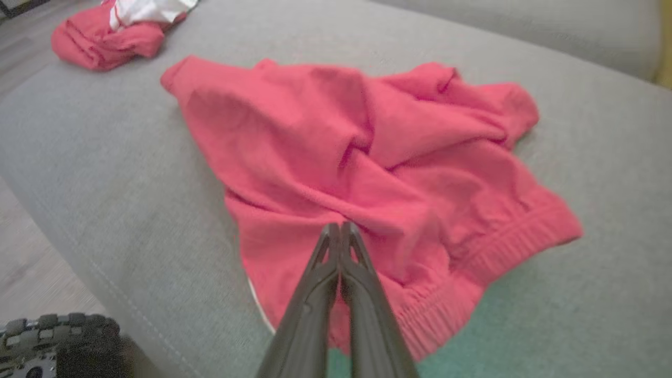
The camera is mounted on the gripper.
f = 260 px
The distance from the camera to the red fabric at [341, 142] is 12.5 centimetres.
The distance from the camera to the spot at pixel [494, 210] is 12.5 centimetres.
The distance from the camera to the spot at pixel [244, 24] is 33.1 centimetres.
